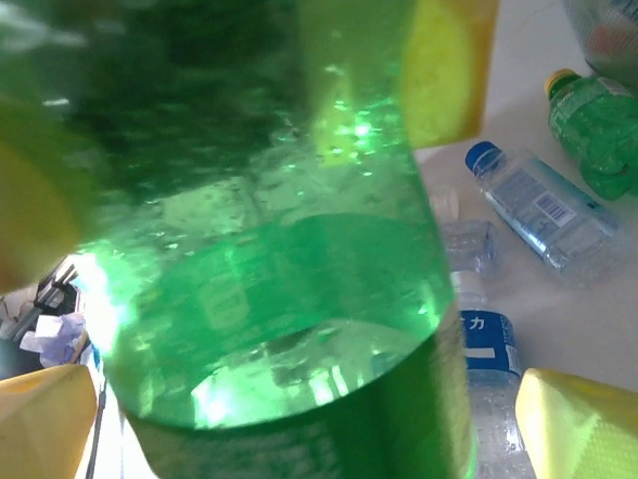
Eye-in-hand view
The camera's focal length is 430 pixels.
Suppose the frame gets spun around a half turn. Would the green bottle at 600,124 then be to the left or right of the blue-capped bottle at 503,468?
left
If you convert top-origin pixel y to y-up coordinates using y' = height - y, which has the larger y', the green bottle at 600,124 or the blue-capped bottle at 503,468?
the green bottle
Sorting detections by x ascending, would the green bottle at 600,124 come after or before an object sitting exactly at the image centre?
after
